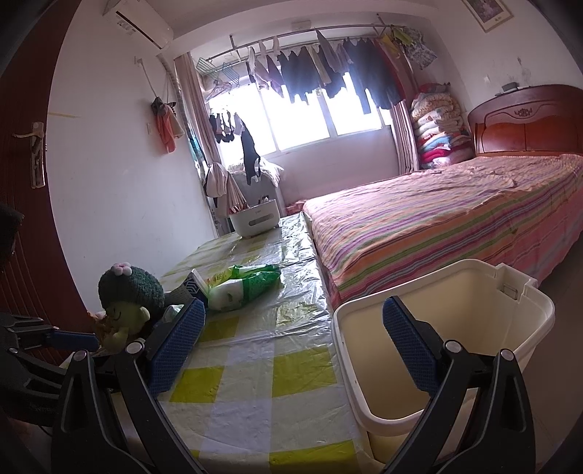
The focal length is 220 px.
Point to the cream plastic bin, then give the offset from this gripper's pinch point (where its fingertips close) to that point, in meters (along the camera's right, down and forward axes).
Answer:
(470, 317), offset (0.247, 0.071, 0.096)

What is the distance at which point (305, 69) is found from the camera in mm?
1968

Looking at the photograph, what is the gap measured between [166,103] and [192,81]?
0.59m

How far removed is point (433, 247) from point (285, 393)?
39.8cm

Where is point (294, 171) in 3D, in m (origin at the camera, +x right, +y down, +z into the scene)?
(0.029, -0.888, 2.802)

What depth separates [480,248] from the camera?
0.39 metres

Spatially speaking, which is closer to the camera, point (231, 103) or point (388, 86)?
point (388, 86)

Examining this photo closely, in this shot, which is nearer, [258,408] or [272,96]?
[258,408]

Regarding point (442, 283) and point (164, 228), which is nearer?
point (442, 283)

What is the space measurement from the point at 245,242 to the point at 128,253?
533 millimetres

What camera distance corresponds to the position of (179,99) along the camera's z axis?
151.6 cm

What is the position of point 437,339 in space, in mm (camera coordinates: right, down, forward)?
(56, 39, 68)

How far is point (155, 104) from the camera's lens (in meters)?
1.10

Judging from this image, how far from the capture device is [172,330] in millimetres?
79

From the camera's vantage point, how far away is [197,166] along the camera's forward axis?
1.76 metres

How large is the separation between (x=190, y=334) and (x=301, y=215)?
0.99 m

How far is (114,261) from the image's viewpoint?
685 mm

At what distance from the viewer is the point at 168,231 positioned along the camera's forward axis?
1.15 m
